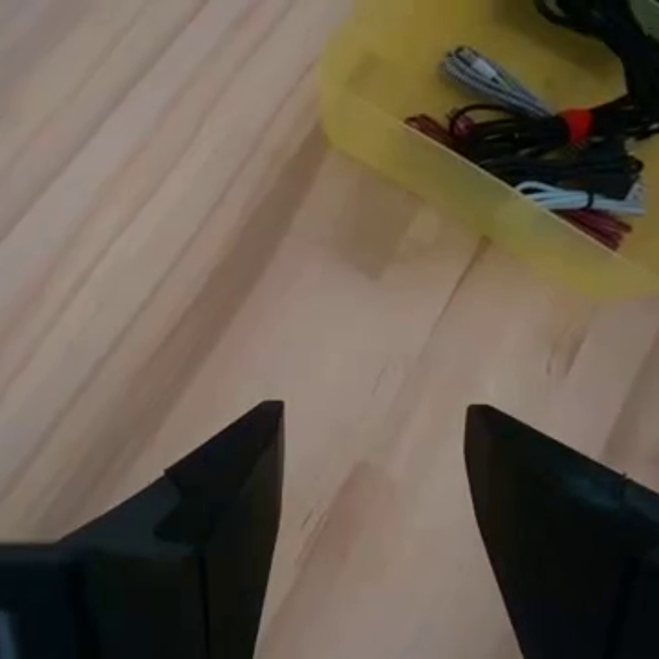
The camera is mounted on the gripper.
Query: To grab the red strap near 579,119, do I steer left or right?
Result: right
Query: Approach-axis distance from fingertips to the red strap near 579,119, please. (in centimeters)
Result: 33.2
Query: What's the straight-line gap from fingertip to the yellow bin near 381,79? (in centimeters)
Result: 37.9
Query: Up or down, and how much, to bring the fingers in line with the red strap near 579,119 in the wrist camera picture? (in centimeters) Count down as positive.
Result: -5.6
